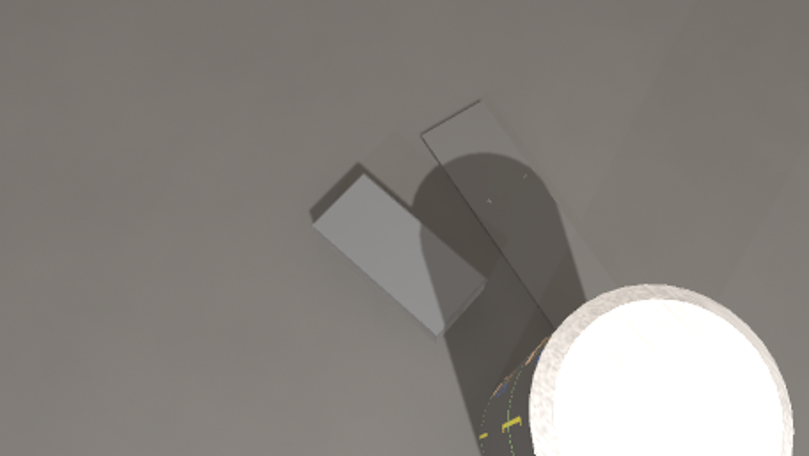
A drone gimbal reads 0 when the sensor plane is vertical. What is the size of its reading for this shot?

~72°

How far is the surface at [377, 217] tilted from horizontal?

~0°

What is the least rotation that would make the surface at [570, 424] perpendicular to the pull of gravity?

~0°

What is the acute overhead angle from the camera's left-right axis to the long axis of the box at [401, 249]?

~42°

